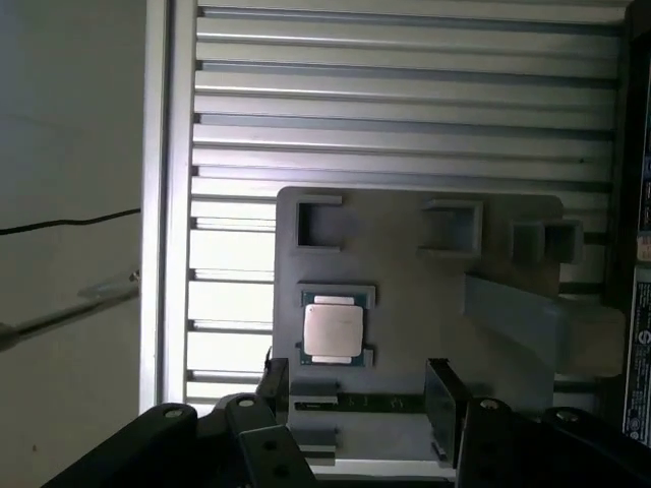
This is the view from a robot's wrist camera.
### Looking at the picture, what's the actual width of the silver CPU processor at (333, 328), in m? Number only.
0.042

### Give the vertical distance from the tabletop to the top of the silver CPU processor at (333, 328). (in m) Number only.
0.022

